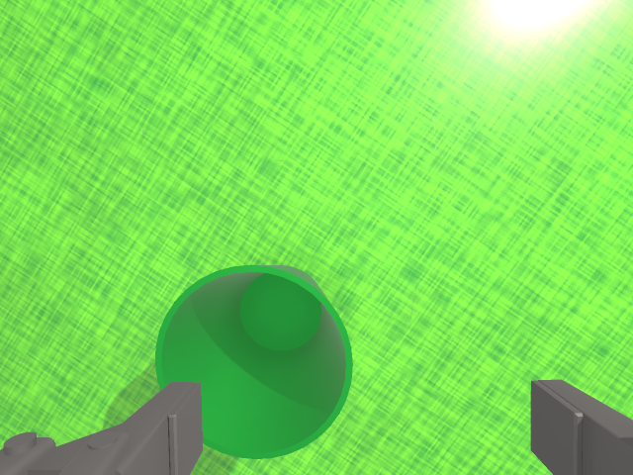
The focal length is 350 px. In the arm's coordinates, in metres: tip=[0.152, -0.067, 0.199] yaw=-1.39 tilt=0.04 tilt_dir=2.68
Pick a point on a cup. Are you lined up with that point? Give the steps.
Cup: at (258, 358)
Spot straight below the gripper: (344, 289)
Offset right in the picture: about -0.057 m
Offset up in the picture: about -0.041 m
Picture right, in the arm's axes = (cos(yaw), sin(yaw)) = (cos(-1.39), sin(-1.39)) = (0.180, -0.984)
Picture up, in the arm's axes = (-sin(yaw), cos(yaw)) = (0.984, 0.180)
Move = offset right * picture right + offset up * picture up = -0.057 * (0.180, -0.984) + (-0.041) * (0.984, 0.180) = (-0.051, 0.049) m
Target = tip + move = (0.152, -0.067) + (-0.051, 0.049) = (0.101, -0.018) m
Length of the move = sqrt((-0.051)^2 + 0.049^2) = 0.071 m
Lined up (within 0.02 m)? 0.071 >= 0.02, so no
